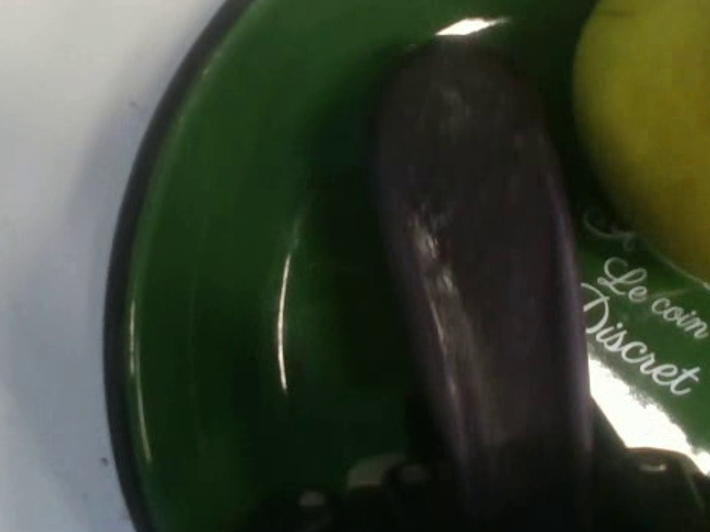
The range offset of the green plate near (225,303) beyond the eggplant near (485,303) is 4.5 centimeters.
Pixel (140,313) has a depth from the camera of 18.9 centimeters.
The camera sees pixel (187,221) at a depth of 19.3 centimeters.
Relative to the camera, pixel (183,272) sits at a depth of 19.4 centimeters.
